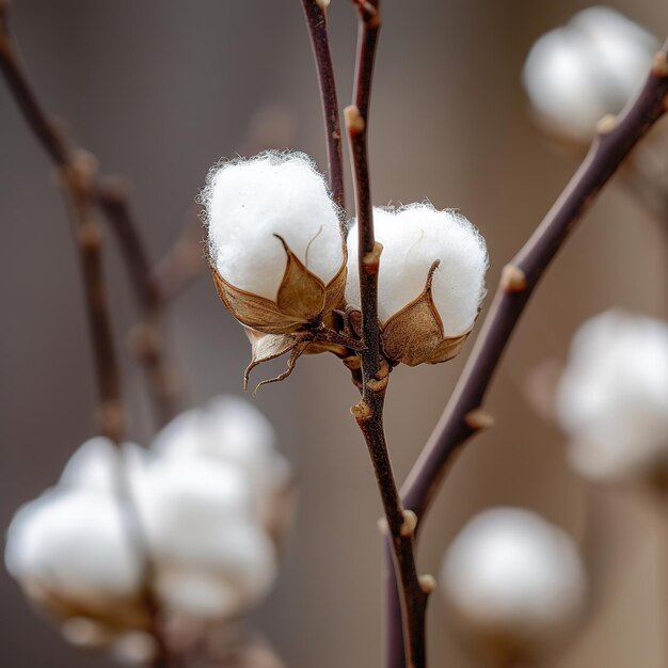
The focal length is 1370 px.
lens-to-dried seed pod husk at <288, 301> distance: 13.9in
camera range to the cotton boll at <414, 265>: 14.6in
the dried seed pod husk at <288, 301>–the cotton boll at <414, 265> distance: 1.6in
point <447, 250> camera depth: 14.7in
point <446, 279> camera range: 14.8in
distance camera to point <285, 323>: 14.1in
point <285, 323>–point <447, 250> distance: 2.0in
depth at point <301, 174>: 13.9in
